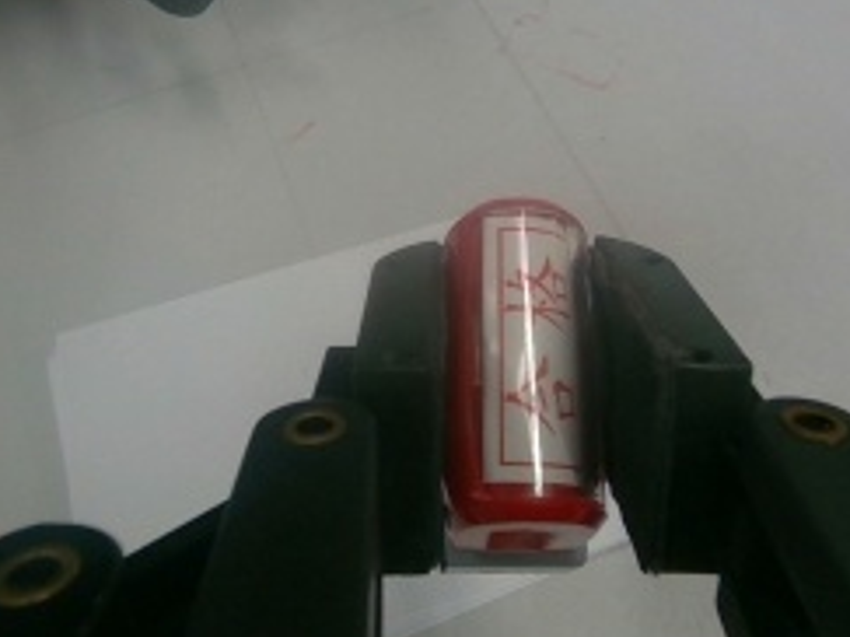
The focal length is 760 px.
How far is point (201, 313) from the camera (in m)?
0.227
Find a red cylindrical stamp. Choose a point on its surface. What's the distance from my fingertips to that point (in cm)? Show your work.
Where the fingertips would meet: at (510, 305), depth ~ 11.2 cm
Red cylindrical stamp: at (519, 463), depth ~ 8.7 cm
Ahead = object depth - fingertip depth = 8.7 - 11.2 = -2.5 cm
Right of the fingertips ~ -0.1 cm
Down from the fingertips ~ 1.7 cm
Straight-line distance = sqrt(ahead**2 + right**2 + down**2) = sqrt((-2.5)**2 + (-0.1)**2 + 1.7**2) = 3.0 cm
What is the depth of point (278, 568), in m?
0.054
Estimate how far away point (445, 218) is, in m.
0.243
